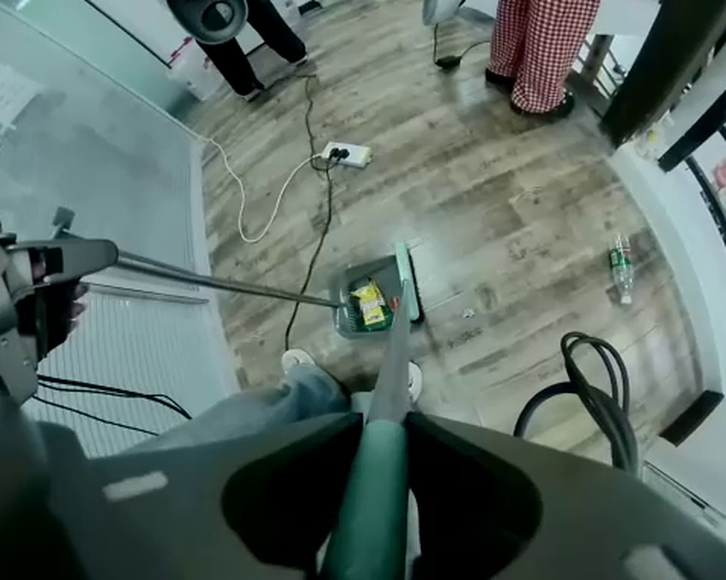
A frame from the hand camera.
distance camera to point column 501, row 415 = 546 millimeters
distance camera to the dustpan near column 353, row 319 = 731 millimeters
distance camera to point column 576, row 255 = 533 millimeters
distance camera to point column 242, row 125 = 1196 millimeters
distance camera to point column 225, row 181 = 1132 millimeters
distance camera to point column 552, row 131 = 599 millimeters
